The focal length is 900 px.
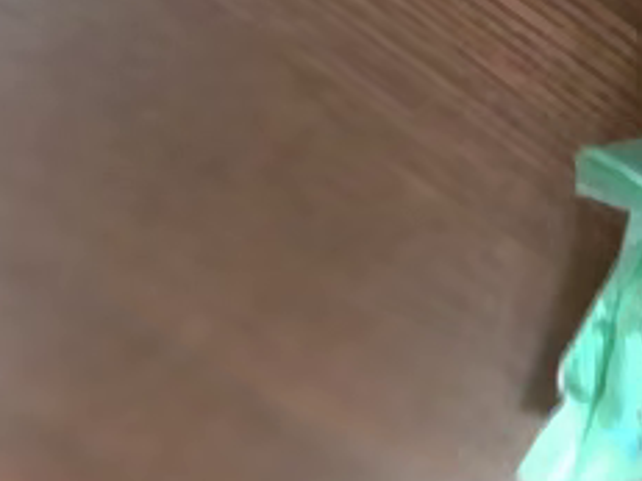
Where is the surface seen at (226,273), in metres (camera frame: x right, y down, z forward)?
(-0.018, 0.007, 0.185)

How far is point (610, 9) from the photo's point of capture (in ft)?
0.47

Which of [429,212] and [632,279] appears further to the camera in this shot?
[429,212]

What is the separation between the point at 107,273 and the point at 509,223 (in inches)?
3.35

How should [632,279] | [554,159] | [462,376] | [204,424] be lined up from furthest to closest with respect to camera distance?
1. [204,424]
2. [462,376]
3. [554,159]
4. [632,279]

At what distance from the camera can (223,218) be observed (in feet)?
0.59

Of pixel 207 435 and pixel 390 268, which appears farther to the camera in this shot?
pixel 207 435

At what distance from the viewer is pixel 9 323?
0.21 metres

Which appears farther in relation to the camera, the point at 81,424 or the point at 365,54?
the point at 81,424

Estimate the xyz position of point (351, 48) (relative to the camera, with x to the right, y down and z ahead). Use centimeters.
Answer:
(0.6, -3.3, 15.9)

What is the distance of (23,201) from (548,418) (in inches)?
4.53

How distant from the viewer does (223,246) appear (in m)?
0.18

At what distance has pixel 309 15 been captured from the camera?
0.16 meters

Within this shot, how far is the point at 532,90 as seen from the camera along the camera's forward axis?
152 millimetres

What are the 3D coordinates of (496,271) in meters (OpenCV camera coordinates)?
(0.033, 0.006, 0.166)

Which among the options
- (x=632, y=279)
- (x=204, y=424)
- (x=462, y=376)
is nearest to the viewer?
(x=632, y=279)

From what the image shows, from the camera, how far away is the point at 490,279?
0.17 meters

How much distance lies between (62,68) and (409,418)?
3.78 inches

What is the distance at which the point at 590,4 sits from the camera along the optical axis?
143 millimetres

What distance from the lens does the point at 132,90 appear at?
17.6 centimetres

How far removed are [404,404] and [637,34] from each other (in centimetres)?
8.6

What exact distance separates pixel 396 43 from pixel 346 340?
61 millimetres
